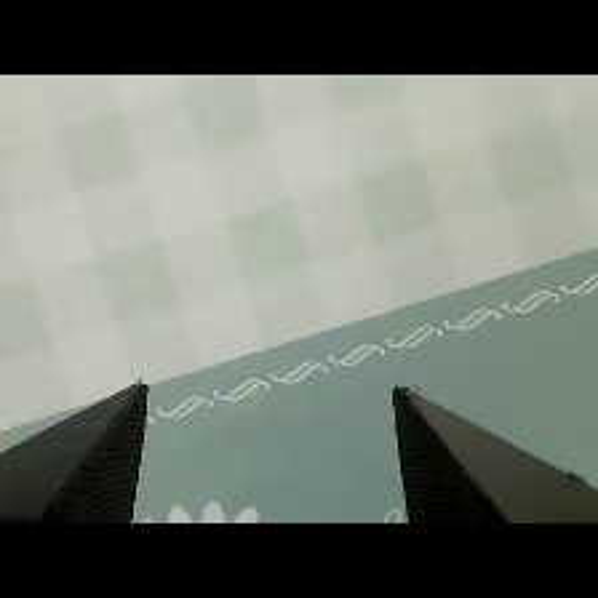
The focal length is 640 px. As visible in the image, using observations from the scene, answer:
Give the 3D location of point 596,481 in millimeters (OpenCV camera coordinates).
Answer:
(183, 99, 369)

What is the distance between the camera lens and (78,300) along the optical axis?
36.4cm

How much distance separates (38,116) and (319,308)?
19.1 centimetres

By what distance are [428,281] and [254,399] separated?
0.119 m

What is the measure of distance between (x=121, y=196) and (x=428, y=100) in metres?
0.180

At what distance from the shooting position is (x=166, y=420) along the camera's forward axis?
0.367 m

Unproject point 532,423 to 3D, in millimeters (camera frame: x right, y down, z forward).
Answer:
(145, 65, 366)

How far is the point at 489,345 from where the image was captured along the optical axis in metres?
0.365

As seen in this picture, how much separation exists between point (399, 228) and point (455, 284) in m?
0.045

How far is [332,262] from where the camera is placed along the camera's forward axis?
36.3cm

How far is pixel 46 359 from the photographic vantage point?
365 millimetres

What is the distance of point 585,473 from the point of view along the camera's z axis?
36.8cm

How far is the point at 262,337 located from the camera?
365mm

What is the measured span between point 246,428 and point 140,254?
0.380 ft

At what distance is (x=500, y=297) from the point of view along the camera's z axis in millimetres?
364

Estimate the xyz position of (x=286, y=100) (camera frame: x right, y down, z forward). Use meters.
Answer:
(0.005, -0.117, 0.358)

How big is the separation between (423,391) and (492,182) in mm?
124

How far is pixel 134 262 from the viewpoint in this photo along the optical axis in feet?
1.191
